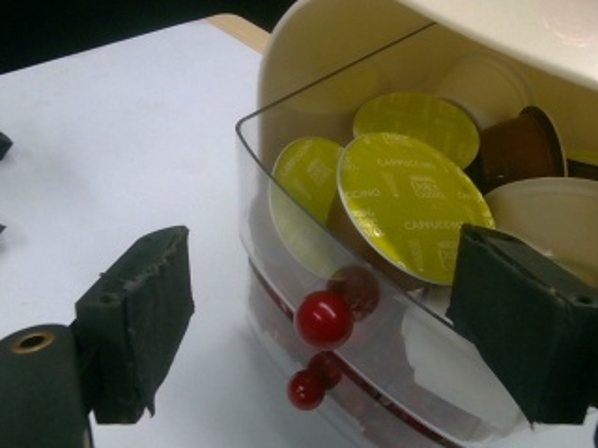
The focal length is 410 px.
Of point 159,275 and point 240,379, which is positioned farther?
point 240,379

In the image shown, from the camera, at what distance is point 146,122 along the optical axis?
0.381 metres

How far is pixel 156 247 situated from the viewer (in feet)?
0.274

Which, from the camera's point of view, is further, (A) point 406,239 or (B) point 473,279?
(A) point 406,239

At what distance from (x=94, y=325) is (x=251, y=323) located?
0.193 meters

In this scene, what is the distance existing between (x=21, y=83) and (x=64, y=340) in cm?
44.2

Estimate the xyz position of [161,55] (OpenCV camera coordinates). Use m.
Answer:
(-0.159, -0.196, 0.462)

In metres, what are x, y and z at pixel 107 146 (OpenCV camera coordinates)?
(-0.170, -0.069, 0.353)

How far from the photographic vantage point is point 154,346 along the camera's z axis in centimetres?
7.3

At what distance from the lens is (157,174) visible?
33.9 cm

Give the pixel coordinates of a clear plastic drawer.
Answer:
(378, 312)

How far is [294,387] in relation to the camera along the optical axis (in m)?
0.183

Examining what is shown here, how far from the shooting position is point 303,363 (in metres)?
0.209

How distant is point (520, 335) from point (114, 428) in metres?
0.214

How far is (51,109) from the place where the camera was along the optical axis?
37.6 cm

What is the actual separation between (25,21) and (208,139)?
0.294m

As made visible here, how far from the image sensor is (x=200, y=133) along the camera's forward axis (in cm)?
38.1

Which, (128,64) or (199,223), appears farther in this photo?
(128,64)
